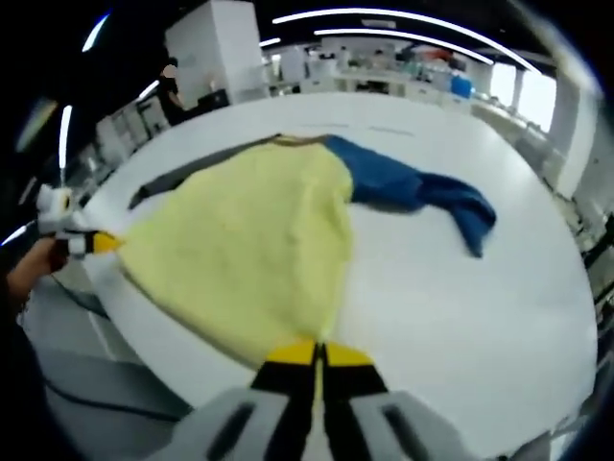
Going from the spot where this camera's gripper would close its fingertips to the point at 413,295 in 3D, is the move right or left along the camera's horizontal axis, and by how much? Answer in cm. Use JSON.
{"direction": "right", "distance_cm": 7.9}

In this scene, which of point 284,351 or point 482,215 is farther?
point 482,215

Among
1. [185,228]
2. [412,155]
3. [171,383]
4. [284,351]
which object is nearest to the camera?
[284,351]

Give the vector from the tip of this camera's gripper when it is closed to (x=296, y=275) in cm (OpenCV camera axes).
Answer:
(-2.7, -3.4, 4.1)

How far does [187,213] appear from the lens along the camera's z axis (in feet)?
0.894

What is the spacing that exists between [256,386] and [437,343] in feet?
0.483

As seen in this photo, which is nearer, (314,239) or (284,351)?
(284,351)

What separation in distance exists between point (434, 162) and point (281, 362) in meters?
0.386

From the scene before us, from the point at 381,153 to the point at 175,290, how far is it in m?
0.387

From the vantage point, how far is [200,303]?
171 millimetres

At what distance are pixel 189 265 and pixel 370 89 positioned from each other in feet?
16.495

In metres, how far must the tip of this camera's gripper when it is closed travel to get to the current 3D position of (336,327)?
0.031

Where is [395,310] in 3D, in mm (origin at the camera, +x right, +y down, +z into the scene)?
(70, 53, 160)

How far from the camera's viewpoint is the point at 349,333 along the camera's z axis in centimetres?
15.3

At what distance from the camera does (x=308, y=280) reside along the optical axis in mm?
166

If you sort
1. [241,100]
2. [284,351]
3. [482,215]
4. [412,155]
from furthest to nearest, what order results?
[241,100]
[412,155]
[482,215]
[284,351]

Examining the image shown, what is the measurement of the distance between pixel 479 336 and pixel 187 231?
367 millimetres

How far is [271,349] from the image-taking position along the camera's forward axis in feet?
0.436

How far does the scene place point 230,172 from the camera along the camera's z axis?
331 millimetres

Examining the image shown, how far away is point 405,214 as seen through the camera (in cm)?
22.8

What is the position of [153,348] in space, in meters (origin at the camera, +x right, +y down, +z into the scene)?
(-0.179, 0.109, 0.150)

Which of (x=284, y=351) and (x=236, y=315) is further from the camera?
(x=236, y=315)

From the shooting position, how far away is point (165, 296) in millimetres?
183

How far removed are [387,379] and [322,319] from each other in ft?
0.236

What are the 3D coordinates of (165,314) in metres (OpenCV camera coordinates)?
(-0.171, 0.074, 0.176)

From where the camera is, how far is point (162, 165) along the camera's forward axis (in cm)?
49.4

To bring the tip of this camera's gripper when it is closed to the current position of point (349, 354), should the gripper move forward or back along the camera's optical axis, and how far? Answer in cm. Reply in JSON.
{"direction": "back", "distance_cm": 3.4}
